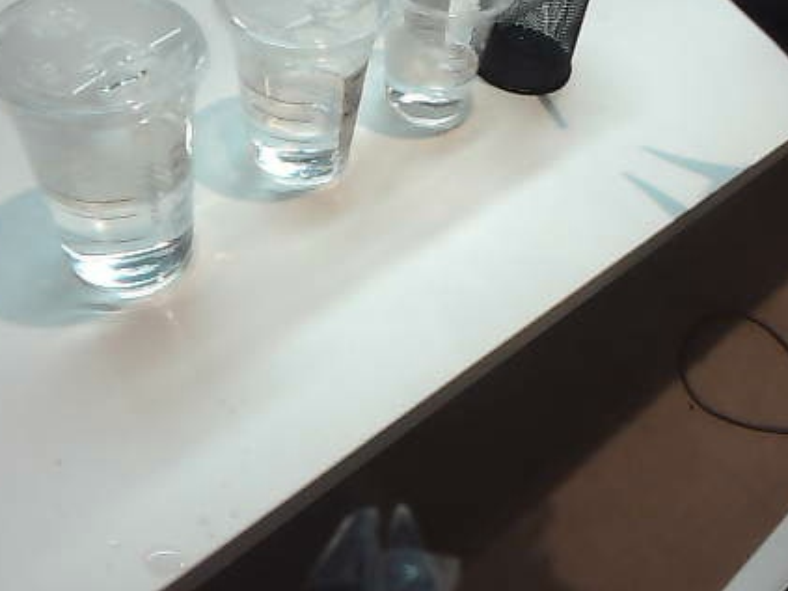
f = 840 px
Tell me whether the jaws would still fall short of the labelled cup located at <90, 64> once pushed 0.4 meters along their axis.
no
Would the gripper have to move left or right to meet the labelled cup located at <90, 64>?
left
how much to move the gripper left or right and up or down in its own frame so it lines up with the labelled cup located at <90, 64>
0.159 meters to the left / 0.048 meters down
